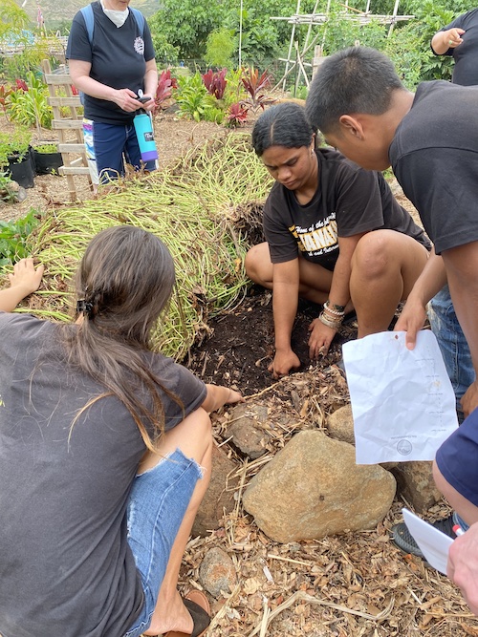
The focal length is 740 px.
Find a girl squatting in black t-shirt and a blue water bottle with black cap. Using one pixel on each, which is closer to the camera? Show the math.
Girl squatting in black t-shirt: at (327, 238), depth ≈ 222.2 cm
Blue water bottle with black cap: at (145, 135), depth ≈ 298.1 cm
Compare the depths: 222.2 < 298.1
Answer: girl squatting in black t-shirt
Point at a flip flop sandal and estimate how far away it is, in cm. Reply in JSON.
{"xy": [410, 542], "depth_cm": 183.2}
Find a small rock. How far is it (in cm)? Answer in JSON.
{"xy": [249, 429], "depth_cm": 201.6}
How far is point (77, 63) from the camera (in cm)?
281.6
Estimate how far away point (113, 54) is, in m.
2.87
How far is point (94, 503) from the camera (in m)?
1.55
